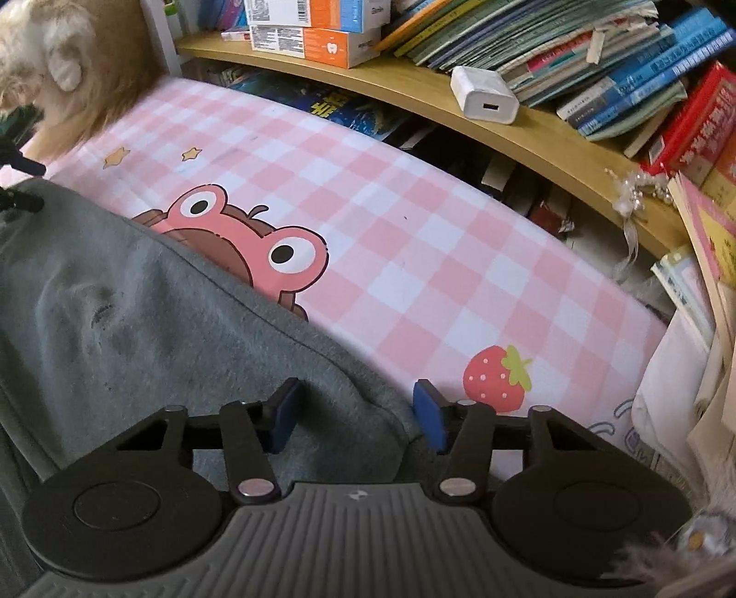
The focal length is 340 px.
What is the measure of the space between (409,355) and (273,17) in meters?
0.336

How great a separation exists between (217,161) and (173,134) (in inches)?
3.65

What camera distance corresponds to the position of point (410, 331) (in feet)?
0.595

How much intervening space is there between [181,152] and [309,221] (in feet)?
0.540

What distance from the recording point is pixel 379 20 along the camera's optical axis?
228 mm

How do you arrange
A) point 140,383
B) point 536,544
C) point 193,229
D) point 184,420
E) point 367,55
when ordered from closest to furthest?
point 536,544 < point 184,420 < point 140,383 < point 193,229 < point 367,55

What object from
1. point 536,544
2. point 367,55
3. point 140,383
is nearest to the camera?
point 536,544

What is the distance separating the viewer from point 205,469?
127 mm

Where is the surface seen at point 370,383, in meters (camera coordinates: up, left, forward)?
(-0.033, -0.006, 0.145)

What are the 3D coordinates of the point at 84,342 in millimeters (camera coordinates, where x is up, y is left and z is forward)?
(-21, 166, 160)

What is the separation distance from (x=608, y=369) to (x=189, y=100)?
1.573ft

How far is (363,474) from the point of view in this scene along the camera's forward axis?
12.5cm

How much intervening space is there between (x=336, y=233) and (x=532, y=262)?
12.9cm

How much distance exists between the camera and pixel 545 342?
17.7 cm

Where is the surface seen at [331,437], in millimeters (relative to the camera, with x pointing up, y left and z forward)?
(-52, 10, 131)

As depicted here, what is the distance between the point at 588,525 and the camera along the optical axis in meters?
0.039

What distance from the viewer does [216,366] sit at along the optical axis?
0.528ft

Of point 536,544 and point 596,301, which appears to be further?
point 596,301

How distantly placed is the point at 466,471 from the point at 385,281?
144mm

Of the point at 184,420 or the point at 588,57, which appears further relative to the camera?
the point at 588,57

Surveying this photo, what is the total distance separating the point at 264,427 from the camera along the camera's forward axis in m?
0.093

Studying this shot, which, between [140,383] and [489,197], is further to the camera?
[489,197]

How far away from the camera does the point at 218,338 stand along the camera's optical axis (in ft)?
0.544
